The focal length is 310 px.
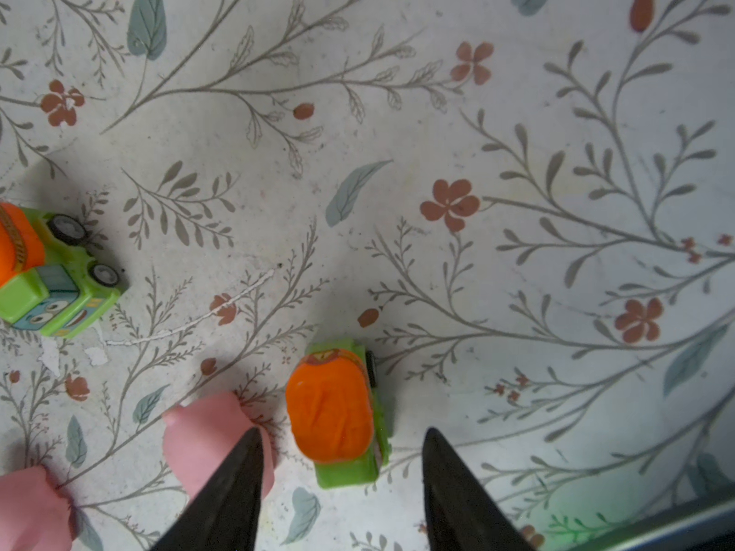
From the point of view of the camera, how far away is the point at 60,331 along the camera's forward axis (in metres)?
0.113

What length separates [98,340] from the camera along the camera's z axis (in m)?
0.129

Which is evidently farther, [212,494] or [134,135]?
[134,135]

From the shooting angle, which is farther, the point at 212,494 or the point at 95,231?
the point at 95,231

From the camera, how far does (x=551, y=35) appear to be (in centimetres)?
10.9

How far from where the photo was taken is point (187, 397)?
13.0 centimetres

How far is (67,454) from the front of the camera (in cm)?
13.6

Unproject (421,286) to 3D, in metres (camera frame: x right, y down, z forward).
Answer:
(0.020, 0.004, 0.121)

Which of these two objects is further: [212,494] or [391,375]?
[391,375]

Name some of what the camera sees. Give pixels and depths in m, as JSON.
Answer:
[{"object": "pig", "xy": [213, 443], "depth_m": 0.107}, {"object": "orange-and-green truck", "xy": [23, 272], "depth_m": 0.097}]

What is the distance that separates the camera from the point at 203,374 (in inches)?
5.07

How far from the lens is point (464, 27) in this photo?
0.359ft

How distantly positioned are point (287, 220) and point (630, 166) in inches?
4.84

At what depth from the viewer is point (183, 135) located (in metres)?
0.117

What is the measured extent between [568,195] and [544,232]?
0.56 inches

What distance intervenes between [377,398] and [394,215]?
0.219 ft

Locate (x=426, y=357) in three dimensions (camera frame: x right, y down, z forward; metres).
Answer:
(0.022, 0.030, 0.124)

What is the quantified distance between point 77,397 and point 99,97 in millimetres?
124
